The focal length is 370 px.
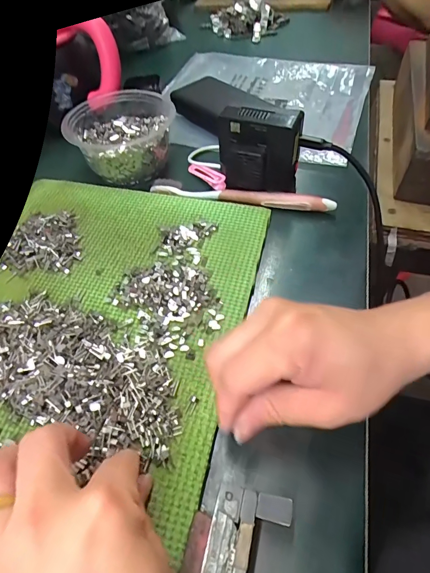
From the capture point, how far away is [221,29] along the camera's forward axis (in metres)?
0.67

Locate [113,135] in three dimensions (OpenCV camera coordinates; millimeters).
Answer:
(-116, -173, 418)

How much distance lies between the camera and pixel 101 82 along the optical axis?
1.429 ft

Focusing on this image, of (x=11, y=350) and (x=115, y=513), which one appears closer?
(x=115, y=513)

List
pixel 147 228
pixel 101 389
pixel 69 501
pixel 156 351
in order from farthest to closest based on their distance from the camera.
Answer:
1. pixel 147 228
2. pixel 156 351
3. pixel 101 389
4. pixel 69 501

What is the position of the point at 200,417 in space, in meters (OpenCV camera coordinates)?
(-0.009, 0.085, 0.238)

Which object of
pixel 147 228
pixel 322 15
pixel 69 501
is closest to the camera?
pixel 69 501

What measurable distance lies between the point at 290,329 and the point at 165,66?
0.68 metres

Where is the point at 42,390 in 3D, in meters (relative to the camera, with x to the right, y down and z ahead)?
(-0.109, 0.066, 0.232)

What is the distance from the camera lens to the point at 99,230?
35.4cm

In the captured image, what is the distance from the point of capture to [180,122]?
49.0 cm

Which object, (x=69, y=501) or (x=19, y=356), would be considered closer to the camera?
(x=69, y=501)

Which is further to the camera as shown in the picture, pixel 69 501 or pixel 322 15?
pixel 322 15

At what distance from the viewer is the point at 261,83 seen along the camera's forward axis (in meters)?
0.54

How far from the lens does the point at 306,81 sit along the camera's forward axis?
53.4cm

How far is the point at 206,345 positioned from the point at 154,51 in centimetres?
62.3

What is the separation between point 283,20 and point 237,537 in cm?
82.5

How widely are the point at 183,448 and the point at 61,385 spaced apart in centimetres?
8.6

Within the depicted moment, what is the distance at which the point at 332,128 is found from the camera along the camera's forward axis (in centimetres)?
48.0

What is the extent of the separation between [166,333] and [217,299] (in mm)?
49

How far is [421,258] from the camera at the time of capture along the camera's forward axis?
0.37m

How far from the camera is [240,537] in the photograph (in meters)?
0.18

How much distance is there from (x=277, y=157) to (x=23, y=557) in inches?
13.72
